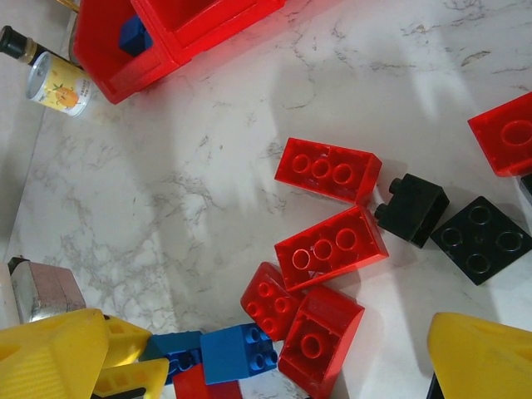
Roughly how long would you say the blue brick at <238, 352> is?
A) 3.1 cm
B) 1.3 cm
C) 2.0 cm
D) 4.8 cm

D

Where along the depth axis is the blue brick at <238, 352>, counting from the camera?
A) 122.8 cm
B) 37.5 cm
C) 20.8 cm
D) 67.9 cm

C

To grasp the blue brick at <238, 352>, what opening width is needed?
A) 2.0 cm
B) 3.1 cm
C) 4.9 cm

B

